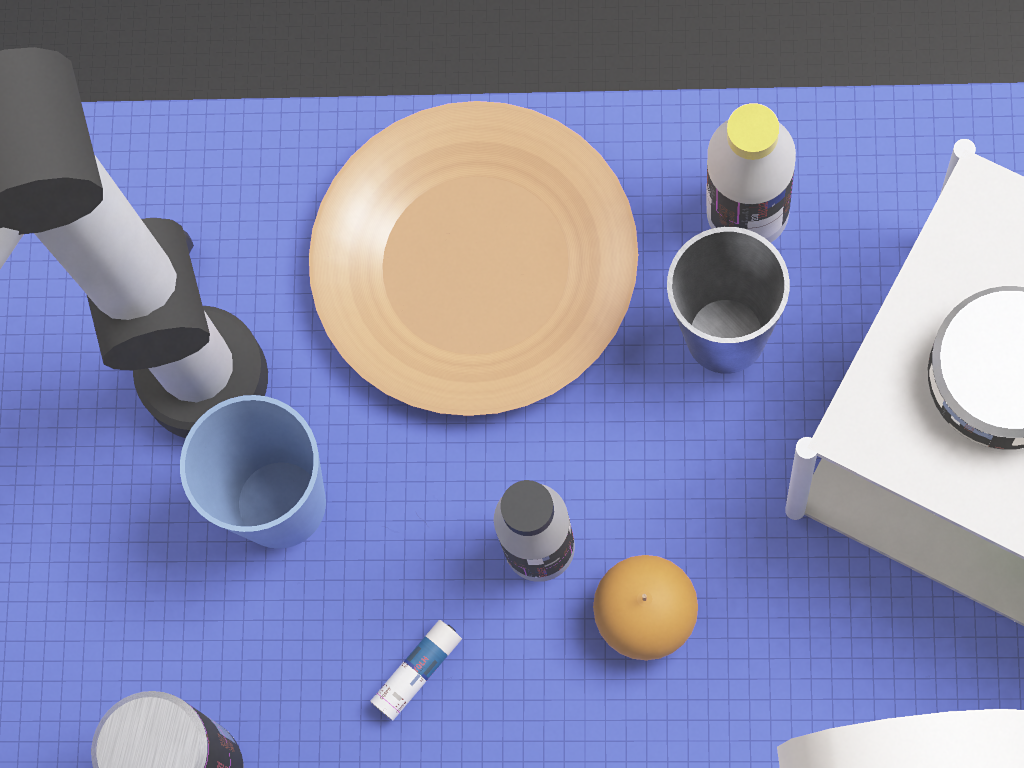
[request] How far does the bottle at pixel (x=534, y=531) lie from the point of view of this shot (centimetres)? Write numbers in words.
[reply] One hundred thirty-seven centimetres
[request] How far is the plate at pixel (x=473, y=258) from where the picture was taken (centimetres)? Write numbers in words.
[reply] One hundred fifty-three centimetres
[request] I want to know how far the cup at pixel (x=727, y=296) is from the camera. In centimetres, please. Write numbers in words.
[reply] One hundred fifty-one centimetres
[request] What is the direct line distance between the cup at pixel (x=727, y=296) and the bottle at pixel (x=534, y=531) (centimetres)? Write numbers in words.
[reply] Twenty-three centimetres
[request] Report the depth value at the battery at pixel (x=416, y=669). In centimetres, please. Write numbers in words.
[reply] One hundred forty-five centimetres
